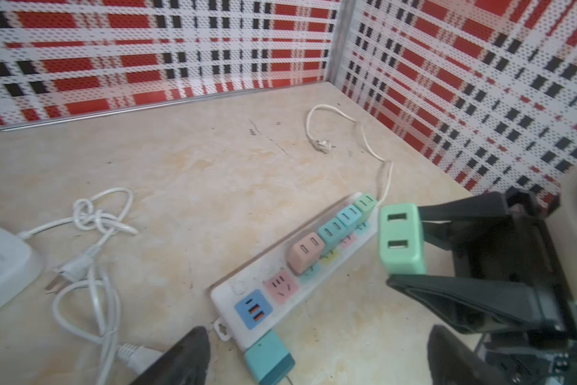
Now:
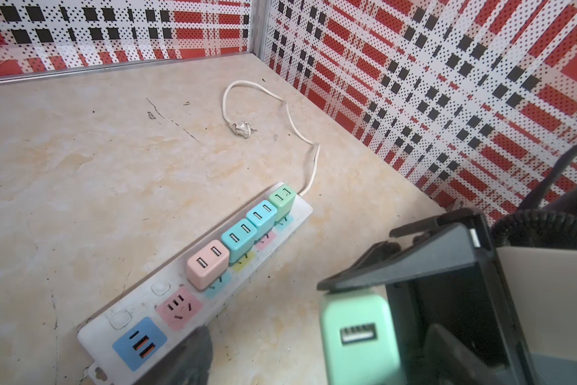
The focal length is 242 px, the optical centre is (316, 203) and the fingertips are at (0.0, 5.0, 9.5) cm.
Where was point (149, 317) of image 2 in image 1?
[259, 290]
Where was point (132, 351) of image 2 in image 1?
[247, 314]
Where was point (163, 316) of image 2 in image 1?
[269, 291]
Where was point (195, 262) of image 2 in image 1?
[299, 248]
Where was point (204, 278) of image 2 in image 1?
[304, 263]
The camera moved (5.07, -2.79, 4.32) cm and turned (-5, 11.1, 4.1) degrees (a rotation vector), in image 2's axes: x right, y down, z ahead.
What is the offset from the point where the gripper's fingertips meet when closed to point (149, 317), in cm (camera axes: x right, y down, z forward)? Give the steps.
In image 1: (259, 290)
Lens distortion: small
With the camera's turn undone = (259, 290) rotated by (5, -11.1, -4.1) degrees = (215, 277)
Disparity in x = 215 − 149 = 66 px
Pixels from centre = 215 − 316 = -101 px
Depth = (focal length × move right − pixels from centre × move ahead) / disparity = (242 × 5.07 − (-101) × 4.32) / 66 = (1226.94 − (-436.32)) / 66 = 1663.26 / 66 = 25.2 cm
Right of the camera ≈ -17.5 cm
Down from the camera ≈ 11.2 cm
Offset = (right, down, depth) − fingertips = (-17.5, 11.2, 25.2) − (0.0, 5.0, 9.5) = (-17.5, 6.2, 15.7) cm
If I closed now, would that point be between the fingertips? no
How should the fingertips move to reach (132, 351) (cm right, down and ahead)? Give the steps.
In image 1: (247, 314)
Lens distortion: small
With the camera's turn undone = (247, 314) rotated by (5, -11.1, -4.1) degrees = (204, 303)
Disparity in x = 204 − 132 = 72 px
Pixels from centre = 204 − 316 = -112 px
Depth = (focal length × move right − pixels from centre × move ahead) / disparity = (242 × 5.07 − (-112) × 4.32) / 72 = (1226.94 − (-483.84)) / 72 = 1710.78 / 72 = 23.8 cm
Right of the camera ≈ -18.3 cm
Down from the camera ≈ 13.7 cm
Offset = (right, down, depth) − fingertips = (-18.3, 13.7, 23.8) − (0.0, 5.0, 9.5) = (-18.3, 8.7, 14.3) cm
If I closed now, would that point be between the fingertips? no
